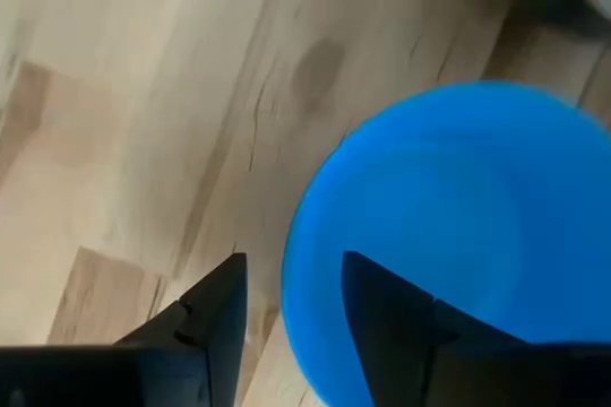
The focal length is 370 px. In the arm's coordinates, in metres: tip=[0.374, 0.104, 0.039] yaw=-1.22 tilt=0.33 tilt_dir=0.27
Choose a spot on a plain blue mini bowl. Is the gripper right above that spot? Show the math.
Plain blue mini bowl: at (464, 190)
Going straight down, the gripper lands at: (298, 266)
Error right in the image ~ 0.071 m
Error up in the image ~ 0.024 m
Image right, in the arm's axes = (cos(yaw), sin(yaw)) = (cos(-1.22), sin(-1.22)) = (0.344, -0.939)
Image up, in the arm's axes = (-sin(yaw), cos(yaw)) = (0.939, 0.344)
Move = error right * image right + error up * image up = 0.071 * (0.344, -0.939) + 0.024 * (0.939, 0.344) = (0.047, -0.058) m
Target = tip + move = (0.374, 0.104) + (0.047, -0.058) = (0.421, 0.046) m
Length of the move = sqrt(0.047**2 + (-0.058)**2) = 0.075 m
Lined up (within 0.02 m)? 0.075 >= 0.02, so no
